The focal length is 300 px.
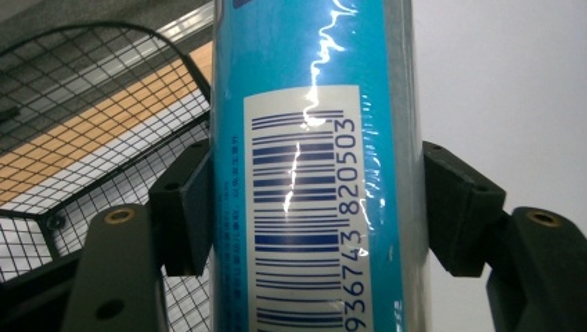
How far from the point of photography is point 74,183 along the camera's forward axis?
0.302 m

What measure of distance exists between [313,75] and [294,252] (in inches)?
1.61

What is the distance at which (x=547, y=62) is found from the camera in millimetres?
340

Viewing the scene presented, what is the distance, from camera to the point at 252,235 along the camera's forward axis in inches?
2.79

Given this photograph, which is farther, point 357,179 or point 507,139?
point 507,139

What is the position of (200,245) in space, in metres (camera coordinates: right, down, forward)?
(-0.025, 0.022, 0.081)

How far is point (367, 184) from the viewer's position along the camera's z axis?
6.8 centimetres

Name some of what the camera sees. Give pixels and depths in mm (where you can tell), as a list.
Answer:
- blue cylinder (312, 166): 68 mm
- wire basket (83, 139)

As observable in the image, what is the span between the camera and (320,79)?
7.0 cm

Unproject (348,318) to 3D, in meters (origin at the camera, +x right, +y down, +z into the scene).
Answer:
(0.012, 0.033, 0.064)

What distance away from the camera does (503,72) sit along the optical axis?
0.336 meters

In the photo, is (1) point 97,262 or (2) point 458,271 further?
(2) point 458,271

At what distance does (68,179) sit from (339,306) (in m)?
0.337

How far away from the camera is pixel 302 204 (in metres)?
0.067

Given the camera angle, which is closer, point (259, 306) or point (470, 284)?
point (259, 306)

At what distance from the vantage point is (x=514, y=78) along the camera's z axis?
0.334 meters

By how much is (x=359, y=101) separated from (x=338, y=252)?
35mm
